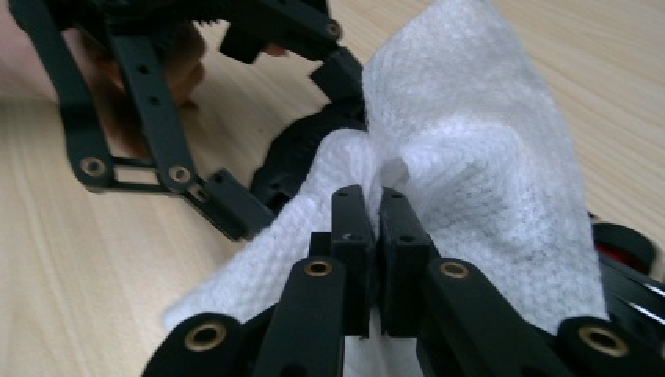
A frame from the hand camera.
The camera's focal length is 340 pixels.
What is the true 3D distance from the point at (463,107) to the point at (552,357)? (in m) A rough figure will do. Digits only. 0.08
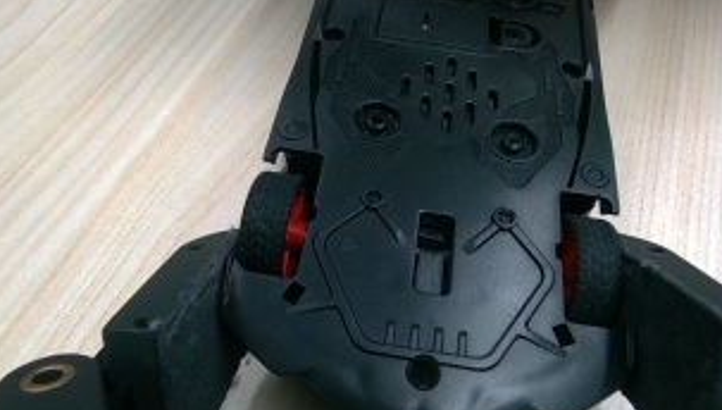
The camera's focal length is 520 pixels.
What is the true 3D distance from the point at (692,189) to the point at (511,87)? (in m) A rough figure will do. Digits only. 0.07
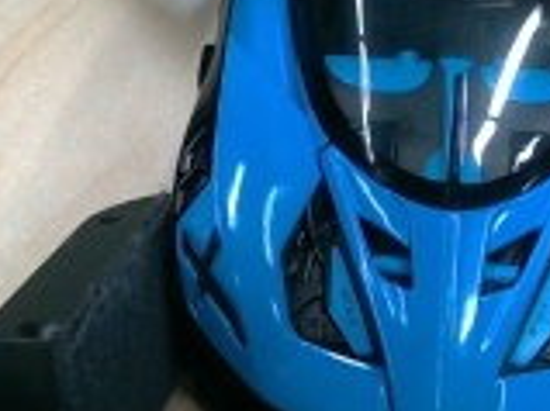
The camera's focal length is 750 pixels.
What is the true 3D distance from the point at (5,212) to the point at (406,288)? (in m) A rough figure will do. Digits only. 0.07
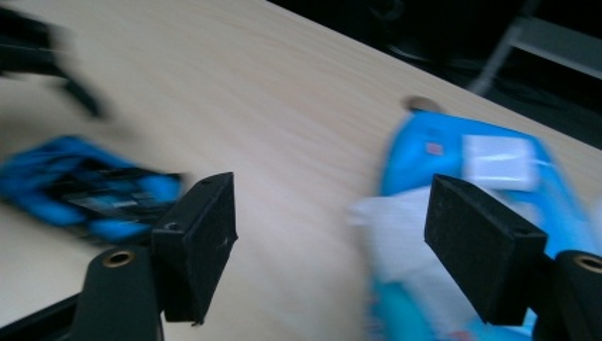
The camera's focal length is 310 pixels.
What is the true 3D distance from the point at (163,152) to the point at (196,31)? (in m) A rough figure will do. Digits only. 0.25
